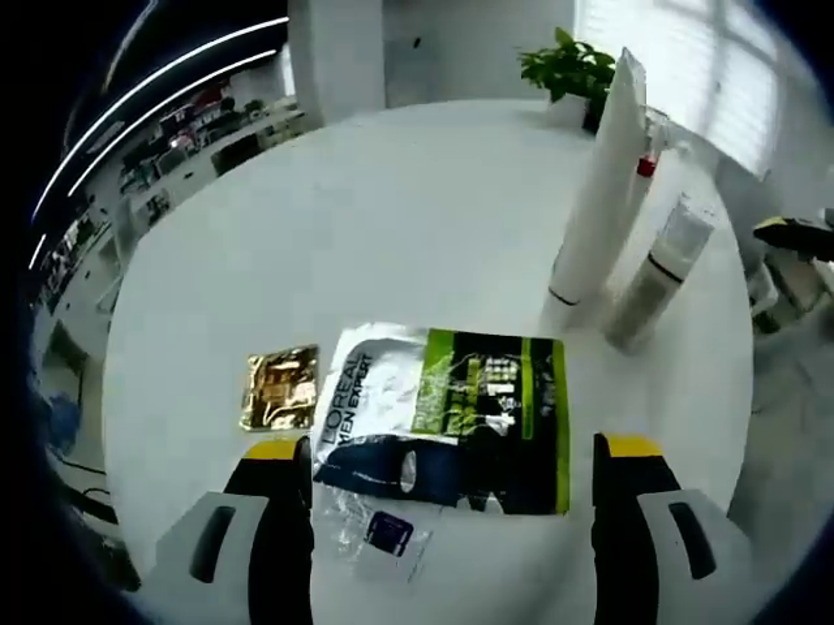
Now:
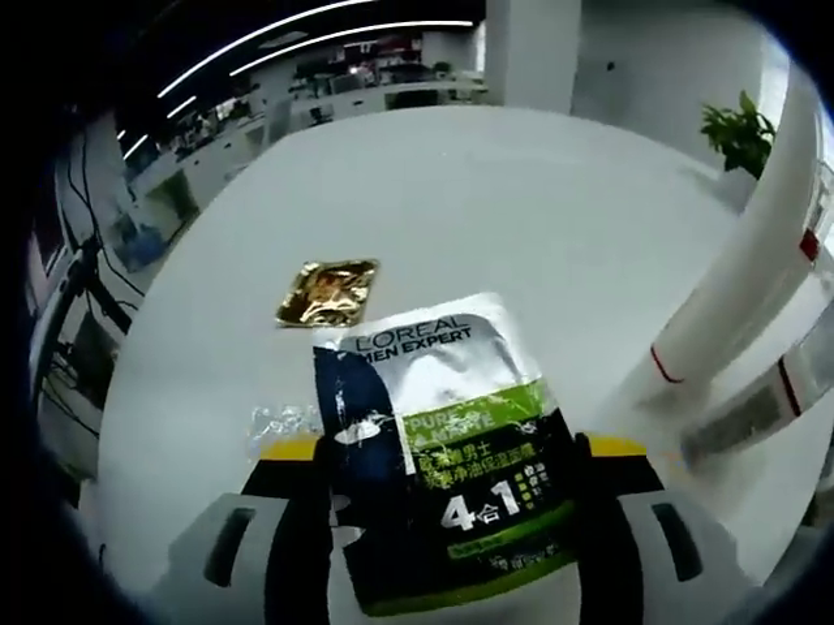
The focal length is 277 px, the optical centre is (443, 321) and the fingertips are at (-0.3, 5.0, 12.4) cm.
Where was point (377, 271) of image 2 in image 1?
[317, 357]
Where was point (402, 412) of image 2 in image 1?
[406, 430]
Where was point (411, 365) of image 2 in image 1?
[369, 408]
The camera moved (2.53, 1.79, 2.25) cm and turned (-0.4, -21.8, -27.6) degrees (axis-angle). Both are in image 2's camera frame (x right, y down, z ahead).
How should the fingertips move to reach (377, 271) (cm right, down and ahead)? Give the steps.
Match in image 1: (317, 357)
Lens distortion: too large to triangulate
Estimated depth ≈ 19.6 cm
Right of the camera ≈ -4.9 cm
Down from the camera ≈ -3.6 cm
Offset = (right, down, depth) - fingertips = (-4.9, -3.6, 19.6) - (-0.3, 5.0, 12.4) = (-4.6, -8.6, 7.2) cm
Between the fingers? no
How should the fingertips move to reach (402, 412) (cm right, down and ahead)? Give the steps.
Match in image 1: (406, 430)
Lens distortion: too large to triangulate
Estimated depth ≈ 12.8 cm
Right of the camera ≈ -2.0 cm
Down from the camera ≈ 4.4 cm
Offset = (right, down, depth) - fingertips = (-2.0, 4.4, 12.8) - (-0.3, 5.0, 12.4) = (-1.7, -0.6, 0.4) cm
Between the fingers? yes
